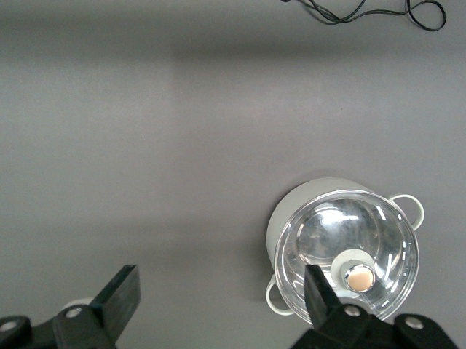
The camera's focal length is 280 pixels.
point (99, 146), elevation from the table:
0.0 cm.
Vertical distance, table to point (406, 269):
11.2 cm.
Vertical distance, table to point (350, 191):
12.4 cm.
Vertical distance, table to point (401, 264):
10.0 cm.
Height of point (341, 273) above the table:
17.5 cm.
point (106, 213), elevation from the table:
0.0 cm.
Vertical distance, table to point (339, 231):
4.7 cm.
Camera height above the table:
57.4 cm.
